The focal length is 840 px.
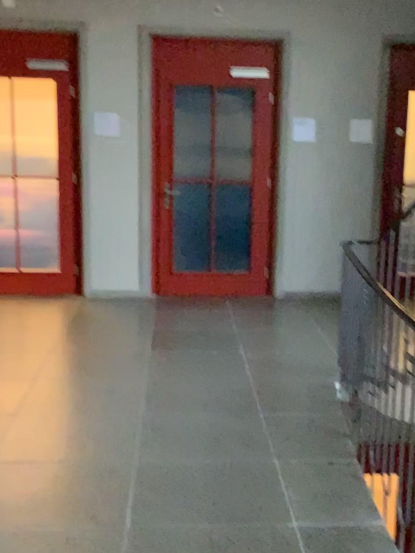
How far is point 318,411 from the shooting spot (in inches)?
182

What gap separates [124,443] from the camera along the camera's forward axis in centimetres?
415

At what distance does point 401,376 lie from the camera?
3188mm

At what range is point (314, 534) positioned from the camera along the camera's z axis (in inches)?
129

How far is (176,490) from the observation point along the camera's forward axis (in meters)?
3.64

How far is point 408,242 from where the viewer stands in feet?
15.4

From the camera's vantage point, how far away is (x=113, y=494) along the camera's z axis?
360cm
